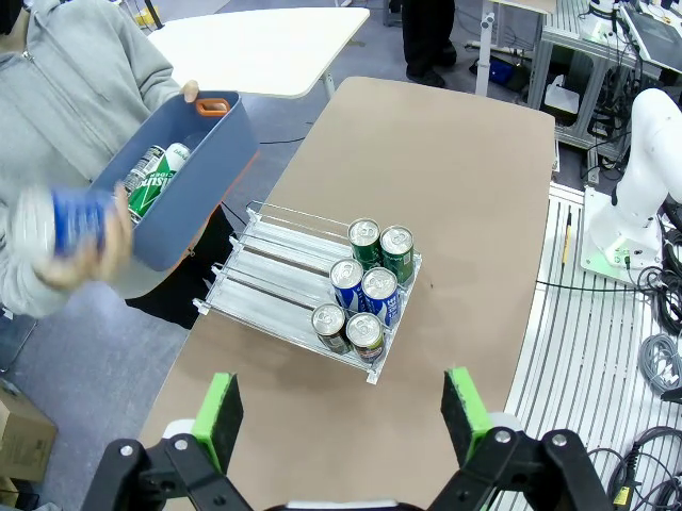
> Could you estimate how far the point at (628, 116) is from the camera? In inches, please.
62.6 in
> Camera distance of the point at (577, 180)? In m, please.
1.783 m
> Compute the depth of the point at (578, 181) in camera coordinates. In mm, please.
1778 mm
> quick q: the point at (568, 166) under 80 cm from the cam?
No
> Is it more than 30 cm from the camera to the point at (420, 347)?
Yes
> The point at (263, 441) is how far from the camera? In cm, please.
59.8 cm
